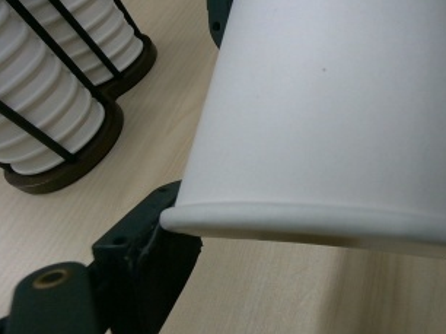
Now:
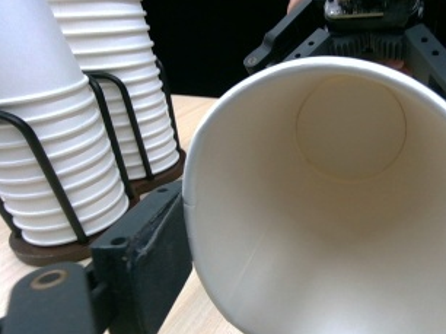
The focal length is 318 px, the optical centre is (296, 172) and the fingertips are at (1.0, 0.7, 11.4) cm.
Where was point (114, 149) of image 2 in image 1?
[56, 52]
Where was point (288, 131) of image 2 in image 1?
out of view
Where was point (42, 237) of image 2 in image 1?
[30, 165]
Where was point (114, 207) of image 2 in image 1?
[87, 118]
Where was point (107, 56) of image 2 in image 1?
out of view
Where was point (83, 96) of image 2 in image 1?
out of view
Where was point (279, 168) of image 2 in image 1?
out of view
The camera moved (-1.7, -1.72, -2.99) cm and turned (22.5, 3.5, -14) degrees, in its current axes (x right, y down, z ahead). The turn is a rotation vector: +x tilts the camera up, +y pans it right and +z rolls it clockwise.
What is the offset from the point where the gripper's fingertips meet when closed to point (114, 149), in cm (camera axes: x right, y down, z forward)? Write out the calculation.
In image 1: (56, 52)
Lens distortion: small
Without the rotation = (56, 52) rotated by (-22.5, -3.5, 14) degrees = (70, 126)
Shift in x = 70 − 114 = -44 px
Pixels from centre = 70 − 296 = -226 px
Depth = (focal length × move right − pixels from centre × move ahead) / shift = (318 × (-1.7) − (-226) × (-2.99)) / (-44) = (-540.6 − 675.74) / (-44) = -1216.34 / (-44) = 27.6 cm
Right of the camera = (x − centre x) × depth / focal length = (114 − 296) × 27.6 / 318 = -15.8 cm
Down from the camera = (y − centre y) × depth / focal length = (149 − 172) × 27.6 / 318 = -2.0 cm
Offset = (right, down, depth) − fingertips = (-15.8, -2.0, 27.6) − (1.0, 0.7, 11.4) = (-16.8, -2.7, 16.2) cm
Would the fingertips close on that exact spot? no
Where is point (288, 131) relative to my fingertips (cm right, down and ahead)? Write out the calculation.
In image 1: out of view, so can't triangulate
Depth ≈ 11.9 cm
Right of the camera = (x − centre x) × depth / focal length = (288 − 296) × 11.9 / 318 = -0.3 cm
Down from the camera = (y − centre y) × depth / focal length = (131 − 172) × 11.9 / 318 = -1.5 cm
Offset = (right, down, depth) − fingertips = (-0.3, -1.5, 11.9) − (1.0, 0.7, 11.4) = (-1.3, -2.2, 0.5) cm
Would the fingertips close on that exact spot? no
